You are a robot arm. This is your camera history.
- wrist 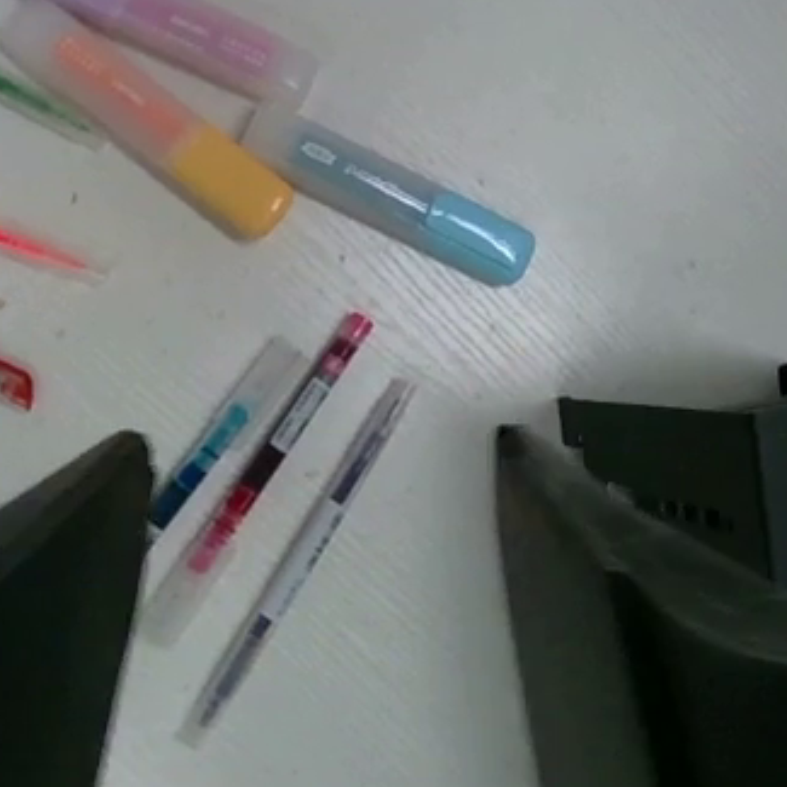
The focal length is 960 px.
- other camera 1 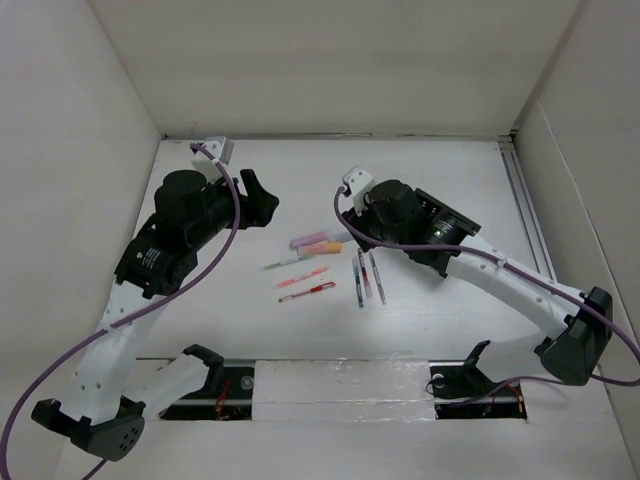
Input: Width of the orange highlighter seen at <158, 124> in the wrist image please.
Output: approximately 0.027 m
